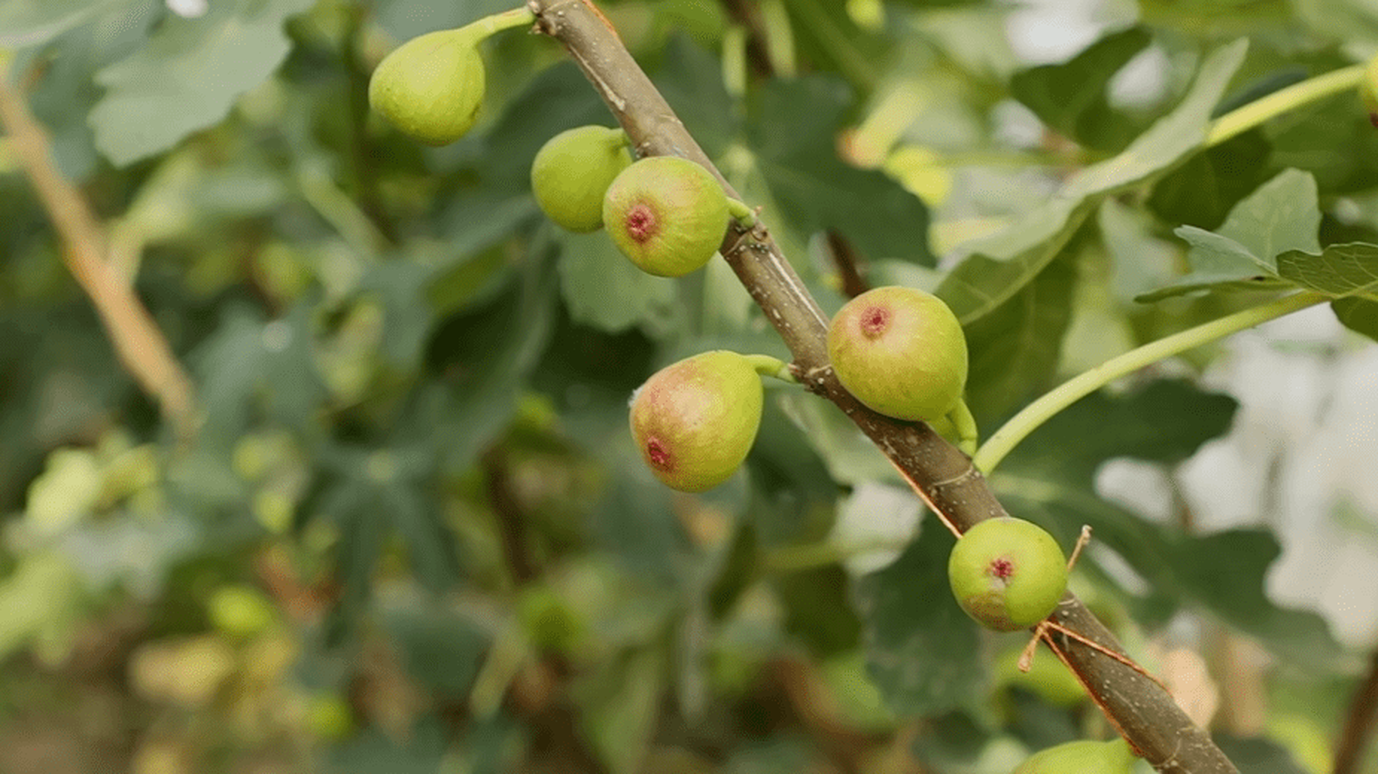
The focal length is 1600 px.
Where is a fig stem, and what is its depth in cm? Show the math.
Pixel: (1129, 365)
Edge pixels: (972, 460), (1320, 293)
Size in pixels = sqrt((1320 - 972)^2 + (460 - 293)^2) = 386 px
Actual size: about 9.0 cm
Distance from the camera = focal length * actual size / size in pixels = 1600 * 9.0 / 386 = 37.3 cm
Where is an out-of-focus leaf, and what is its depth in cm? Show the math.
Pixel: (1146, 542)
Edge pixels: (1051, 420), (1342, 664)
Size in pixels = sqrt((1342 - 1051)^2 + (664 - 420)^2) = 380 px
Actual size: about 12.5 cm
Distance from the camera = focal length * actual size / size in pixels = 1600 * 12.5 / 380 = 52.6 cm
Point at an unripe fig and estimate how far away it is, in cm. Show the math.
Pixel: (697, 419)
Edge pixels: (659, 478), (741, 356)
Size in pixels = sqrt((741 - 659)^2 + (478 - 356)^2) = 147 px
Actual size: about 3.1 cm
Distance from the camera = focal length * actual size / size in pixels = 1600 * 3.1 / 147 = 33.7 cm
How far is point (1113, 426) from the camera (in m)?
0.534
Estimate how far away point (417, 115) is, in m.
0.367
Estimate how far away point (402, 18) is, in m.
0.495
